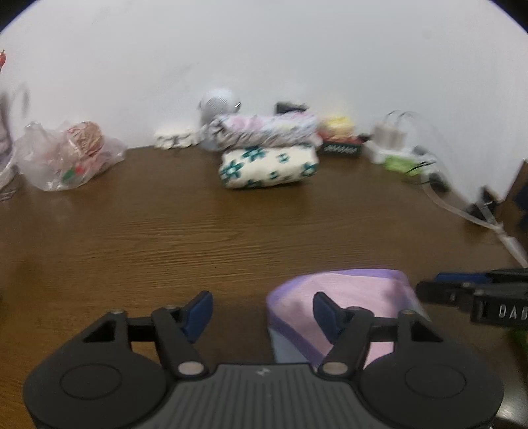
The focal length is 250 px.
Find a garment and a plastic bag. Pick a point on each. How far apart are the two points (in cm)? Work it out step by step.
Garment: at (250, 167), depth ≈ 33.2 cm
Plastic bag: at (70, 169), depth ≈ 34.3 cm
Gap across the image ≈ 34.7 cm
Depth gap = 34.3 − 33.2 = 1.1 cm
Straight-line distance = √(gap across the image² + depth gap²) = √(34.7² + 1.1²) = 34.7 cm
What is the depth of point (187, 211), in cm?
31.8
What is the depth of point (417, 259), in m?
0.276
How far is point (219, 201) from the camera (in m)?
0.338
